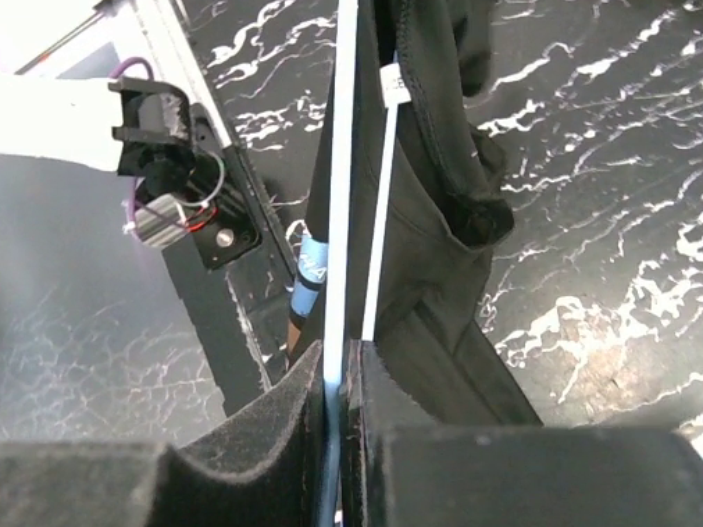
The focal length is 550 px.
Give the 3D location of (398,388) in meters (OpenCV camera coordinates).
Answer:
(0.009, 0.024, 0.105)

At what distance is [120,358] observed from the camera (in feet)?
1.952

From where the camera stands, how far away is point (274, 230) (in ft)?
1.887

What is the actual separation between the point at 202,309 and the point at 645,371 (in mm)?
424

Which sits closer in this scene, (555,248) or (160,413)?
(555,248)

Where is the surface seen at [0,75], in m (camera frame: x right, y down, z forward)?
(-0.274, -0.146, 0.439)

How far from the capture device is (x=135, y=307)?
605 millimetres

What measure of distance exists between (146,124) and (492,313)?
1.127 ft

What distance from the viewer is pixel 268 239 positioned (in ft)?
1.885

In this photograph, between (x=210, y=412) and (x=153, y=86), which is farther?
(x=210, y=412)

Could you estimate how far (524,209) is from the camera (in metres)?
0.501

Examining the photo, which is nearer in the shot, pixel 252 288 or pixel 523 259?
pixel 523 259

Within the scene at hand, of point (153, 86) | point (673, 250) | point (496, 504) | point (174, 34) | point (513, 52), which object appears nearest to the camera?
point (496, 504)

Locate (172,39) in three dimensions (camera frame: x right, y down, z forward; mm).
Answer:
(-218, -272, 682)

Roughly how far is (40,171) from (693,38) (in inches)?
29.21

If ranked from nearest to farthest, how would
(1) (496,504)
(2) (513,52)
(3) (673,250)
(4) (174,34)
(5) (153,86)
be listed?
(1) (496,504)
(3) (673,250)
(5) (153,86)
(2) (513,52)
(4) (174,34)

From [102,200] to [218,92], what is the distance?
0.190 meters

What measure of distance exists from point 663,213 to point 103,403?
58.4 centimetres

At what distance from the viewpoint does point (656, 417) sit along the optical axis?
424 mm

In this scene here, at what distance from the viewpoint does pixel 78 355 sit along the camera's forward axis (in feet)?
2.014

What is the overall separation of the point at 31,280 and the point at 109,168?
26.4cm

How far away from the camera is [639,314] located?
448mm

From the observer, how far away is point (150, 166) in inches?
19.44
